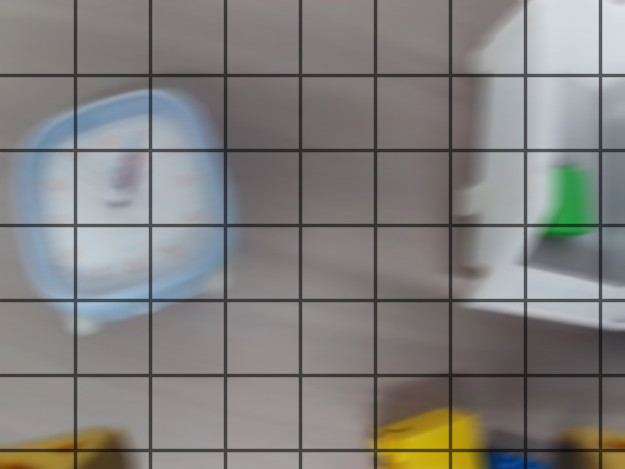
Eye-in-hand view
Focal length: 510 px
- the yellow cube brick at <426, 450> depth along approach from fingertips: 8 cm.
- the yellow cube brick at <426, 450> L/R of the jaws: Right.
